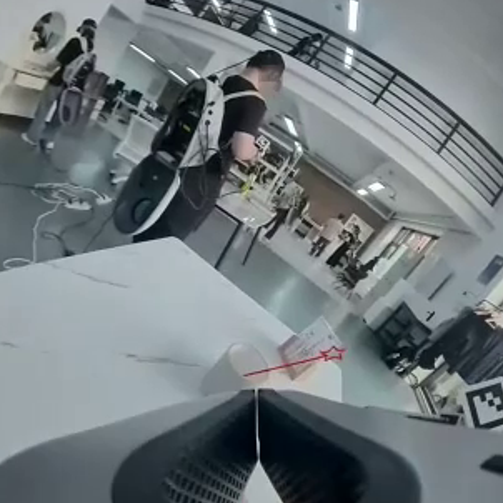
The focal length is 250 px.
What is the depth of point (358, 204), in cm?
467.2
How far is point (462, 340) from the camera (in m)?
2.263
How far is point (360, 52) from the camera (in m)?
3.154
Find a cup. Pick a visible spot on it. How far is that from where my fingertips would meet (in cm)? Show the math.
Where the fingertips would meet: pixel (268, 383), depth: about 11.0 cm
Cup: pixel (239, 360), depth: about 40.8 cm
Forward = object depth - fingertip depth = 40.8 - 11.0 = 29.8 cm
Right of the fingertips: about -2.8 cm
Down from the fingertips: about 10.3 cm
Total distance = sqrt(forward^2 + right^2 + down^2) = sqrt(29.8^2 + (-2.8)^2 + 10.3^2) = 31.7 cm
